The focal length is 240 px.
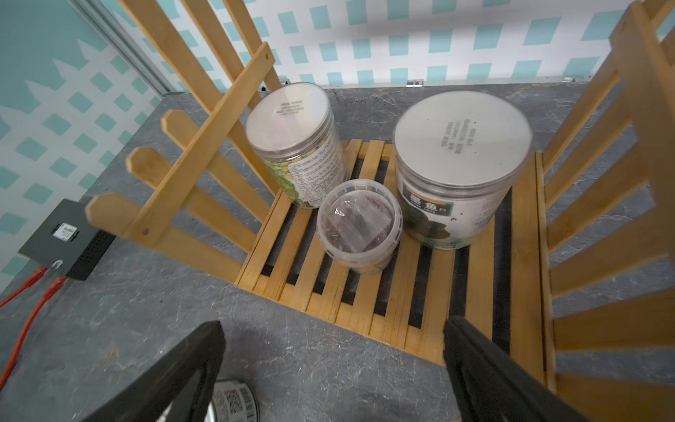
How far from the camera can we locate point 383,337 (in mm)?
203

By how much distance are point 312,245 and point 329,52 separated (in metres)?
0.332

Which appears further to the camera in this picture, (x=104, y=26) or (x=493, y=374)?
(x=104, y=26)

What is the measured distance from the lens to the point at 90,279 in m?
0.355

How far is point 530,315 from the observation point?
0.607ft

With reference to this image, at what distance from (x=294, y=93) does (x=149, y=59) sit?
0.563 metres

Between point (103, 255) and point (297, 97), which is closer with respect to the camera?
point (297, 97)

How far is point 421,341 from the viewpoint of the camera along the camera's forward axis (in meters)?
0.195

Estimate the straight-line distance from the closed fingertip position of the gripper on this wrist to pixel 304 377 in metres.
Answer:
0.165

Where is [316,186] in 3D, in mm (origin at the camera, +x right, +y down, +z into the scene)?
(-17, -17, 252)

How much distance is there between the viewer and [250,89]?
237 millimetres

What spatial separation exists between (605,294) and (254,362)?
31.8 cm

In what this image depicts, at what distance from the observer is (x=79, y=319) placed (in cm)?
32.3

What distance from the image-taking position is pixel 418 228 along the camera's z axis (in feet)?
0.695

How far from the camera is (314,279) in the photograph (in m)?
0.244

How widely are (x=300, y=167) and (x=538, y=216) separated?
0.226 meters

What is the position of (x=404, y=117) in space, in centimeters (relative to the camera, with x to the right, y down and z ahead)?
(5.6, -6.3, 18.3)

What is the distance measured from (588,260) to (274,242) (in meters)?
0.265

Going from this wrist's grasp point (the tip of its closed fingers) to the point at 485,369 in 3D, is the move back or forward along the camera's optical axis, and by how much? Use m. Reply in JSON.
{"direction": "back", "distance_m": 0.024}

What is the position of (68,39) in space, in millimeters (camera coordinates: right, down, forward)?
(-520, -301, 462)

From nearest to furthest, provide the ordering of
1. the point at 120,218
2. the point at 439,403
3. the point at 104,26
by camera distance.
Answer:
the point at 120,218
the point at 439,403
the point at 104,26

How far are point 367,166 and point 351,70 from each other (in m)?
0.227

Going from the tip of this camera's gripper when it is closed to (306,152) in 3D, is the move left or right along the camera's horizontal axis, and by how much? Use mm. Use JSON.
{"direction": "left", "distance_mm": 24}

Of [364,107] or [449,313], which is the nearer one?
[449,313]

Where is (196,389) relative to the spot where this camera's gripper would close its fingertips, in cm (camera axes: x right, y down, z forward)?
(-4.8, 1.0, -1.3)

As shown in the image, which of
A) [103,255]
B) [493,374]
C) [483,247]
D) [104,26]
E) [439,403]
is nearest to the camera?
[493,374]

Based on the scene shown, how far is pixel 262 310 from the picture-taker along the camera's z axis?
10.39 inches
